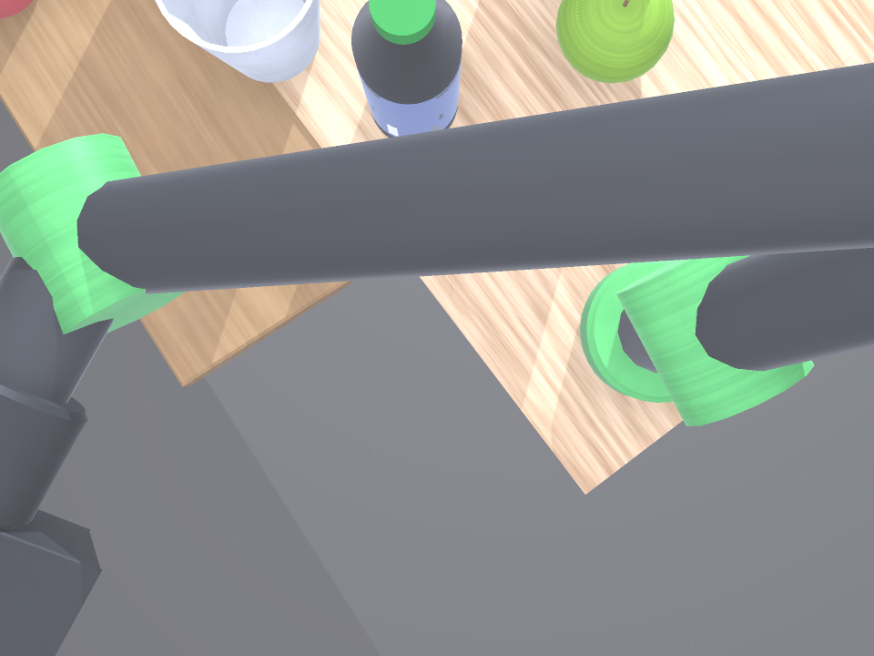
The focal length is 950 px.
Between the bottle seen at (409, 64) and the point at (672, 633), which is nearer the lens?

the bottle seen at (409, 64)

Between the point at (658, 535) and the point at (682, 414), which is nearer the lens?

the point at (682, 414)

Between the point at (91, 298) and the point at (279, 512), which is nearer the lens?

the point at (91, 298)

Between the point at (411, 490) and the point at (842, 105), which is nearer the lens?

the point at (842, 105)

